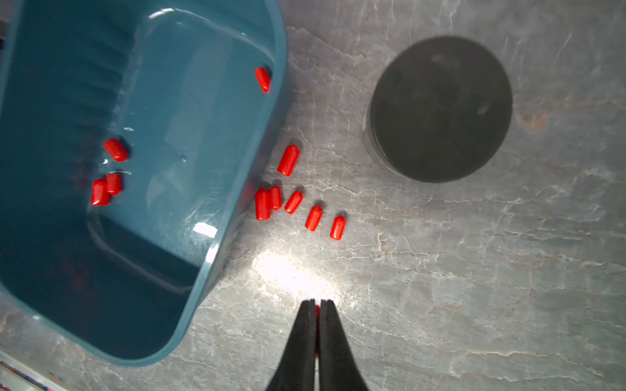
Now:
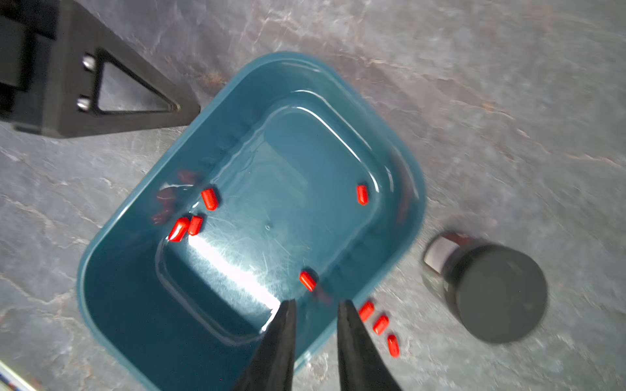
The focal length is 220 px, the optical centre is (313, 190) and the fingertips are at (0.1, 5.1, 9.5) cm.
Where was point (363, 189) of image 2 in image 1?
[263, 72]
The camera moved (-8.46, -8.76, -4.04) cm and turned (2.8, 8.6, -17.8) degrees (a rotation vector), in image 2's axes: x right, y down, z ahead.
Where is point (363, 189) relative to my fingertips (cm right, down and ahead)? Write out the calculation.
Match in image 1: (263, 72)
Lens distortion: small
With the camera's turn undone = (263, 72) rotated by (-2.8, -8.6, 17.8) degrees = (267, 67)
Parallax in y = 67 - 189 = -122 px
Pixels from centre = 67 - 190 = -123 px
Depth = (focal length * move down - pixels from centre * move ahead) / parallax = (220 * (-8.76) - (-123) * (-4.04)) / (-122) = (-1927.2 - 496.92) / (-122) = -2424.12 / (-122) = 19.9 cm
Right of the camera = (x - centre x) * depth / focal length = (363 - 313) * 19.9 / 220 = 4.5 cm
Down from the camera = (y - centre y) * depth / focal length = (189 - 190) * 19.9 / 220 = -0.1 cm
Offset = (right, down, depth) - fingertips = (4.5, -0.1, 19.9) - (0.1, 5.1, 9.5) = (4.4, -5.2, 10.4) cm
Would the fingertips close on that exact spot? no
